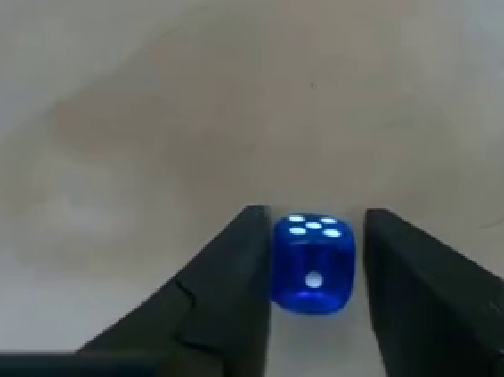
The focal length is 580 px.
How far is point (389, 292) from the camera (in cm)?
8.8
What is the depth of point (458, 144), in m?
0.10
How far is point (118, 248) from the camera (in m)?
0.10
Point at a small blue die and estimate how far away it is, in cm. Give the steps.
Position in the image: (310, 262)
Endpoints: (313, 214), (313, 313)
Apparent span = 313 - 214 = 99 px
Physical span: about 1.7 cm
Distance from the camera = focal length * physical span / apparent span = 580 * 1.7 / 99 = 10.0 cm
